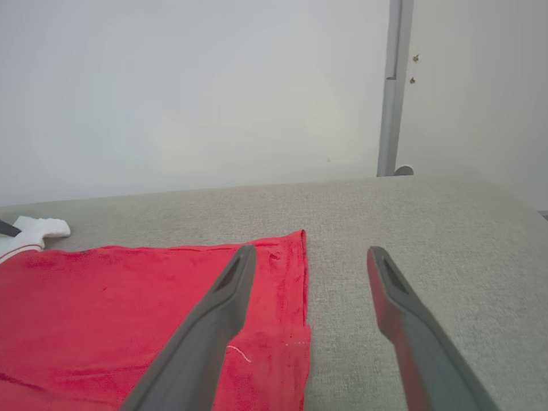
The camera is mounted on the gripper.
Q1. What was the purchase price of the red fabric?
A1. Cannot be determined from the photo

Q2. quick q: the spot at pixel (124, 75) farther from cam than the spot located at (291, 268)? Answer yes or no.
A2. yes

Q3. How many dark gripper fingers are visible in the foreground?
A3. Two fingers

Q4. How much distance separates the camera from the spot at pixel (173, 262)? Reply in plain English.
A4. Around 11.1in.

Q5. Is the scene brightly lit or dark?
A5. Brightly lit

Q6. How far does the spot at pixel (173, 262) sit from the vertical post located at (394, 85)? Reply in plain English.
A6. Approximately 18.6in.

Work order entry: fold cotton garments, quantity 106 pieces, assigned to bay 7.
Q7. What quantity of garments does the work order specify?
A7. The work order specifies 106 pieces.

